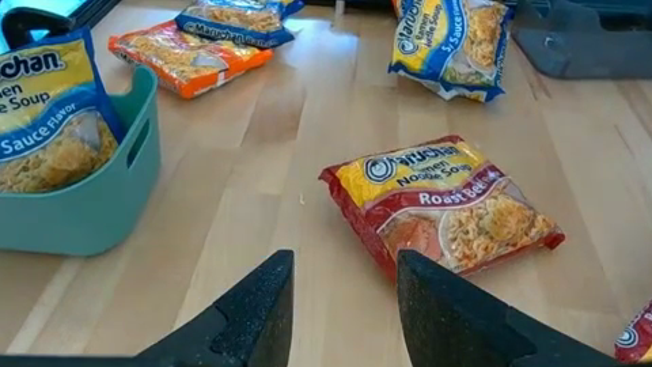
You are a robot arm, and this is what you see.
Farther one, the red packet at 442,205 or the spot at 341,216?
1: the spot at 341,216 2: the red packet at 442,205
Answer:
1
Give me the direct distance from the red packet at 442,205 to the spot at 72,174.
1: 15.8 cm 2: 41.5 cm 3: 25.6 cm
Answer:
3
Which is at a greater distance from the camera, the spot at 317,165 or the spot at 416,211?
1: the spot at 317,165 2: the spot at 416,211
Answer:
1
What is the distance between the camera and the spot at 25,52?
1: 45.3 cm 2: 27.6 cm
Answer:
2
Need depth of the spot at 72,174 from the camera.
1: 6.9 cm 2: 14.4 cm 3: 29.9 cm
Answer:
3
How far back from the lens is the spot at 118,201?
1: 28.4 cm 2: 6.6 cm 3: 3.2 cm 4: 13.7 cm
Answer:
1
I'm wondering how far the spot at 416,211 is from the spot at 118,201.
1: 39.9 cm 2: 9.7 cm 3: 80.8 cm 4: 19.7 cm
Answer:
4
I want to know how far the spot at 341,216 is from the spot at 349,31.
1: 31.2 cm 2: 18.6 cm
Answer:
1
